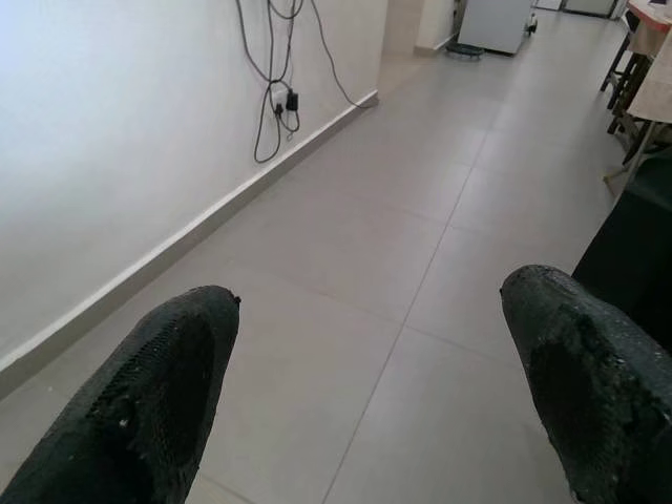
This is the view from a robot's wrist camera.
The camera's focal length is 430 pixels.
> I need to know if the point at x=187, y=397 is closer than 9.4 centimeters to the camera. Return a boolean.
true
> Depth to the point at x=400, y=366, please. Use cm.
101.9 centimeters.
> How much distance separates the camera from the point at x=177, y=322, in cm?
Approximately 7.6 centimeters.
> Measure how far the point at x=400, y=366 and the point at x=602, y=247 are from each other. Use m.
Straight line: 0.502 meters.
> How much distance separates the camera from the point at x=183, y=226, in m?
I'd say 1.209 meters.
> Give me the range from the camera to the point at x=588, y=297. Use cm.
I'd estimate 7.8 centimeters.
